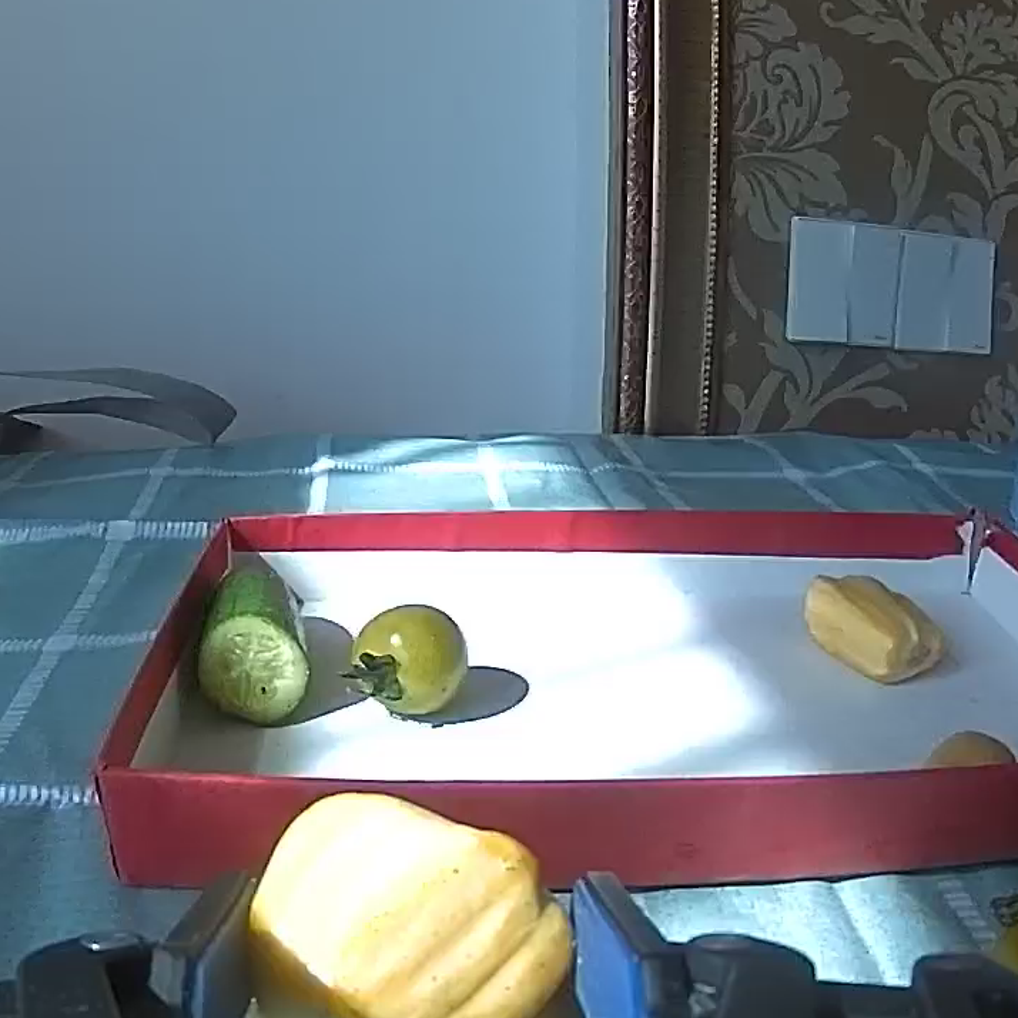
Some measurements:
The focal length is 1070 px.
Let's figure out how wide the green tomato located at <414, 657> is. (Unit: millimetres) 34 mm.
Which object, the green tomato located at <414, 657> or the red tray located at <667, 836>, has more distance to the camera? The green tomato.
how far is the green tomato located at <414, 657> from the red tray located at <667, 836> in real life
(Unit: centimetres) 10 cm.
